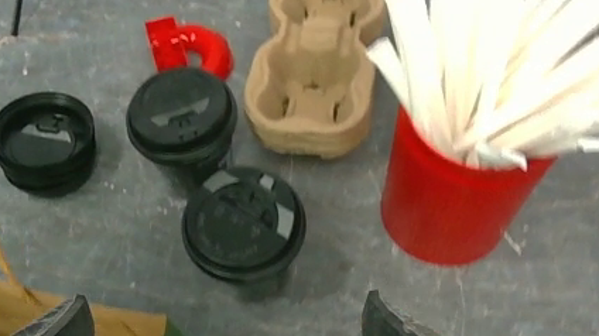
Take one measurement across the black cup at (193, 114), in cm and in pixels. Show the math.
Physical size: about 8.4 cm
Edges: (150, 158), (225, 84)
Size in pixels = sqrt((225 - 150)^2 + (158 - 84)^2) = 105 px
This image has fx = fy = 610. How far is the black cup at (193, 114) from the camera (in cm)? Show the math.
Depth = focal length * physical size / size in pixels = 610 * 8.4 / 105 = 48.8 cm
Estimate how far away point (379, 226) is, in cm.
53.0
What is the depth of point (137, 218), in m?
0.56
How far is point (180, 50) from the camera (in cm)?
61.5
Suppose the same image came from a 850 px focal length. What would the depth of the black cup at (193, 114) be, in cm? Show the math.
Depth = focal length * physical size / size in pixels = 850 * 8.4 / 105 = 68.0 cm
